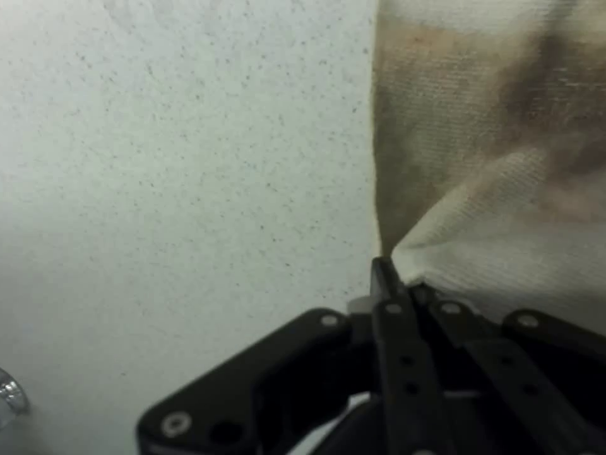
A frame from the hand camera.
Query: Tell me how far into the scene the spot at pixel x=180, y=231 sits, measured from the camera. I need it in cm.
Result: 32.4 centimeters
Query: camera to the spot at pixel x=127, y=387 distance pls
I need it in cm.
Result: 44.2 centimeters
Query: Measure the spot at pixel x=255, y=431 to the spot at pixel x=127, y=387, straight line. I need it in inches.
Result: 15.9 inches
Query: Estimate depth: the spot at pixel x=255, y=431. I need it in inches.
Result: 3.4 inches
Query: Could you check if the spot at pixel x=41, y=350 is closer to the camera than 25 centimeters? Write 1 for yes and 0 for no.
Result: 0
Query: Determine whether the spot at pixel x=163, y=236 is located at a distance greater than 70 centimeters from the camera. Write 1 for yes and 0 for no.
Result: 0
